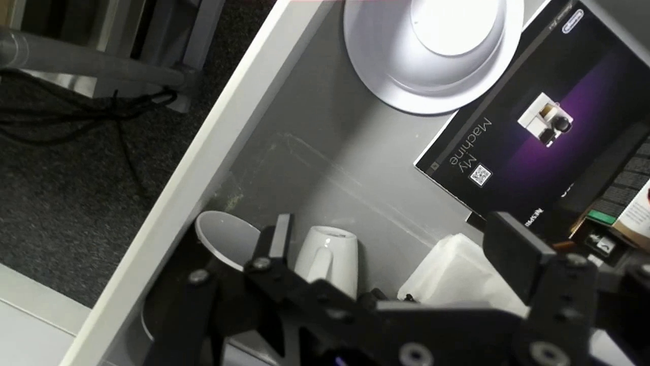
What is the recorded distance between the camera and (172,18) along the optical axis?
865mm

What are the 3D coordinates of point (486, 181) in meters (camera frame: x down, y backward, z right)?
(-0.001, -0.358, 0.171)

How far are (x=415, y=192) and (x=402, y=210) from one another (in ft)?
0.073

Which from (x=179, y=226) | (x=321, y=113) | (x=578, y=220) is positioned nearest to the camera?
(x=179, y=226)

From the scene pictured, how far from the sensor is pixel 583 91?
1.115ft

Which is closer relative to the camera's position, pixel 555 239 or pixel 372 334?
pixel 372 334

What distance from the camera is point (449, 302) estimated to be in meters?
0.358

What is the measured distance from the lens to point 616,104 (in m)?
0.344

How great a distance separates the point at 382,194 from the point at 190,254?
0.192 m

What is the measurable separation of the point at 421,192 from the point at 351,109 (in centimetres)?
11.3

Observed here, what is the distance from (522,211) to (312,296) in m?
0.348

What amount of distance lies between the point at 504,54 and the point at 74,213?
121.4 centimetres

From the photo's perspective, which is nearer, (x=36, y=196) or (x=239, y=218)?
(x=239, y=218)

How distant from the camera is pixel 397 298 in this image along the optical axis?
0.389m

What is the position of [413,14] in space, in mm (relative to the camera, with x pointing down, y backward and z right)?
(-134, -277, 75)

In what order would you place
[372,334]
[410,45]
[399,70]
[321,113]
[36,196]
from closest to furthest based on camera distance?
[372,334] → [410,45] → [399,70] → [321,113] → [36,196]

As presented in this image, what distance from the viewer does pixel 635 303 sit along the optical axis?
0.327 ft

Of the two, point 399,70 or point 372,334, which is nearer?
point 372,334

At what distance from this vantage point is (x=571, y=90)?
13.35 inches

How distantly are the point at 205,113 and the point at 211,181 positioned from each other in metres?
0.855

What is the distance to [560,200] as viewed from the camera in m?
0.366

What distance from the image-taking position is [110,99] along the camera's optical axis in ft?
2.738

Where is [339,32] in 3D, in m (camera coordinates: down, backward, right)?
(-0.138, -0.320, 0.019)
